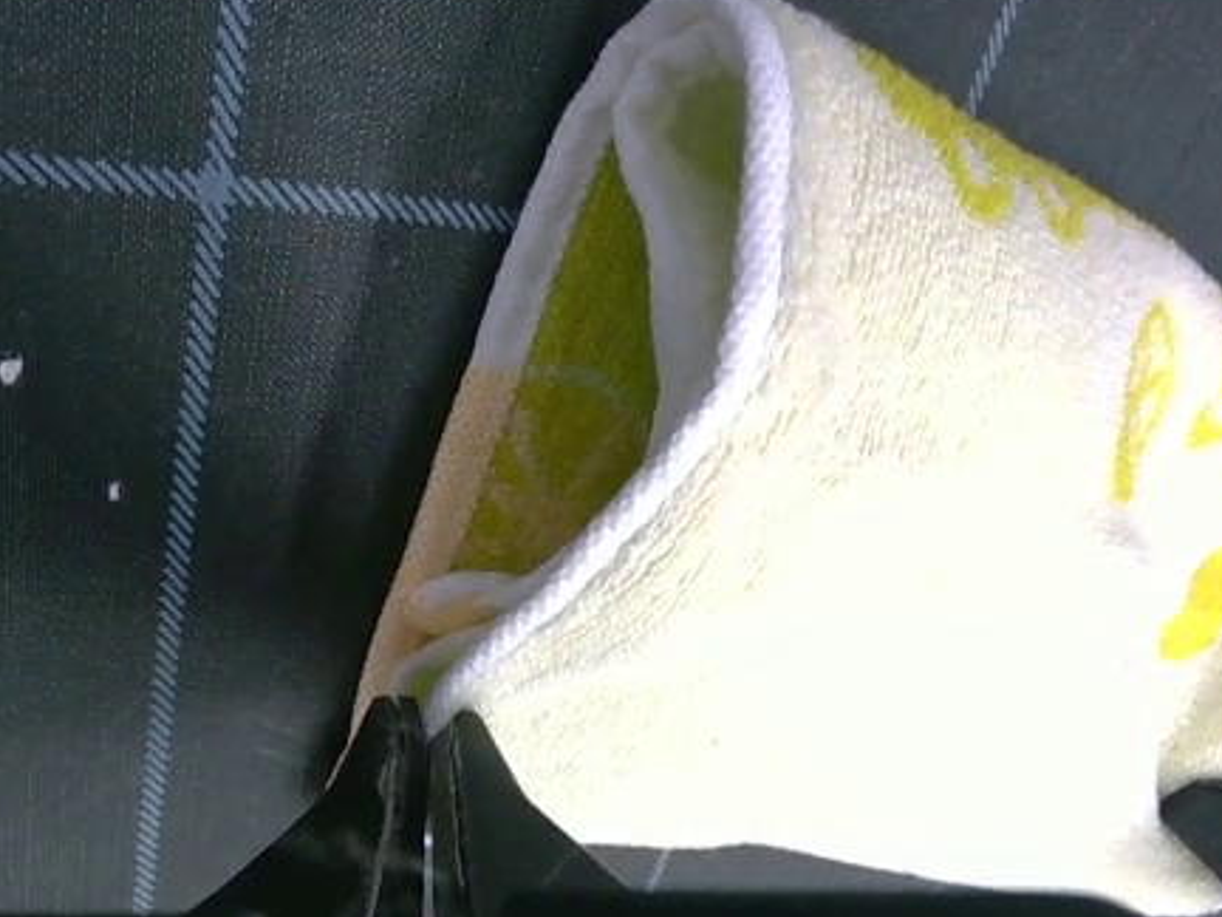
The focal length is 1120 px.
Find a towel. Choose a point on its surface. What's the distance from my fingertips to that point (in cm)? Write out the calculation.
Where the fingertips would meet: pixel (427, 734), depth ≈ 14.9 cm
Towel: pixel (881, 519), depth ≈ 16.1 cm
Ahead = object depth - fingertip depth = 16.1 - 14.9 = 1.2 cm
Right of the fingertips ≈ 6.6 cm
Down from the fingertips ≈ -3.0 cm
Straight-line distance = sqrt(ahead^2 + right^2 + down^2) = sqrt(1.2^2 + 6.6^2 + (-3.0)^2) = 7.3 cm
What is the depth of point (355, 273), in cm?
12.4
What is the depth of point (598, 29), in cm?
12.2
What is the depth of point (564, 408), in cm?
14.0
